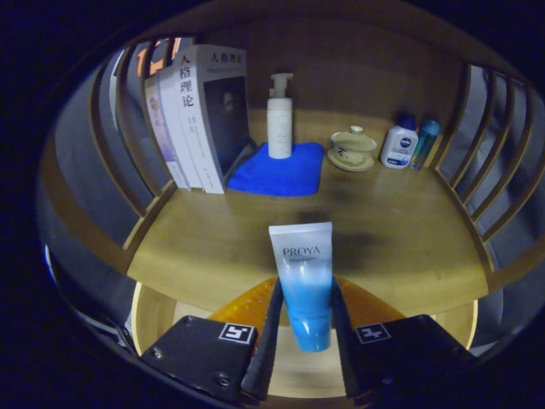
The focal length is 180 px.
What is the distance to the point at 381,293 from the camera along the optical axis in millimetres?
133

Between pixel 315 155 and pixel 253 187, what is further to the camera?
pixel 315 155

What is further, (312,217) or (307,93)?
(307,93)

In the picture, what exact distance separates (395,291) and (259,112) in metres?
0.372

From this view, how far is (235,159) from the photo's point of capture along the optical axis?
0.297 metres

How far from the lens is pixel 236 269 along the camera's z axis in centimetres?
17.6

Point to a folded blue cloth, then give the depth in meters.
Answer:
(279, 172), 0.257 meters

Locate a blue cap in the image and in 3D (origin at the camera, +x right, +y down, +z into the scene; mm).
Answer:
(407, 121), at (223, -171, 219)

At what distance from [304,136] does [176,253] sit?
0.309 metres

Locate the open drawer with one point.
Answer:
[304, 374]

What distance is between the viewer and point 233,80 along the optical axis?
0.211m

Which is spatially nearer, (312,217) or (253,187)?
(312,217)

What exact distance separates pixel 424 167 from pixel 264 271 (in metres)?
0.389

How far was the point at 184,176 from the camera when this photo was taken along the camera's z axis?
0.266 metres

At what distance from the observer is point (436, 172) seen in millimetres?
267

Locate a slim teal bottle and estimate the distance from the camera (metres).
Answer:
(424,143), 0.247 metres

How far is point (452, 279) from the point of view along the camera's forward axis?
0.115 m

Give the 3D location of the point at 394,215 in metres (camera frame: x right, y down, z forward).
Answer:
(0.160, 0.016, 0.204)

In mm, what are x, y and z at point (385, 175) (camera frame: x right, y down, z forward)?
(192, -60, 270)

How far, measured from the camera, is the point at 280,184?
0.251 metres

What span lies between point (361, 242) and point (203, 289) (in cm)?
18.2

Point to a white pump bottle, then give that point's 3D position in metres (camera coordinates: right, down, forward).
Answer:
(280, 116), at (0.006, -0.158, 0.258)

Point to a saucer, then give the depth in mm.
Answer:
(358, 168), 271 mm
